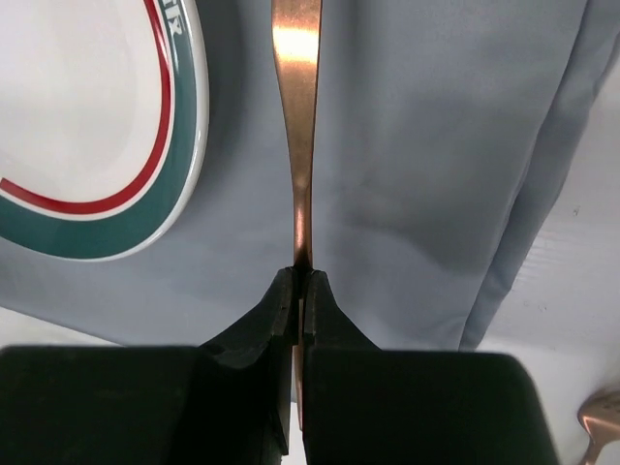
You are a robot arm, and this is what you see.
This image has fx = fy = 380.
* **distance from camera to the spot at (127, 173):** 17.5 centimeters.
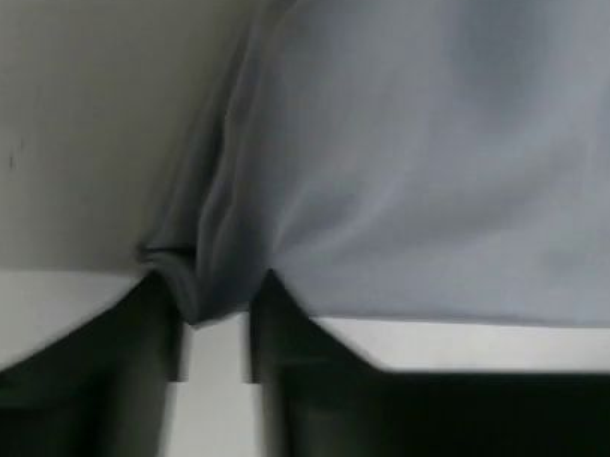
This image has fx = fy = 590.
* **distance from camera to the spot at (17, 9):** 8.8 centimeters.
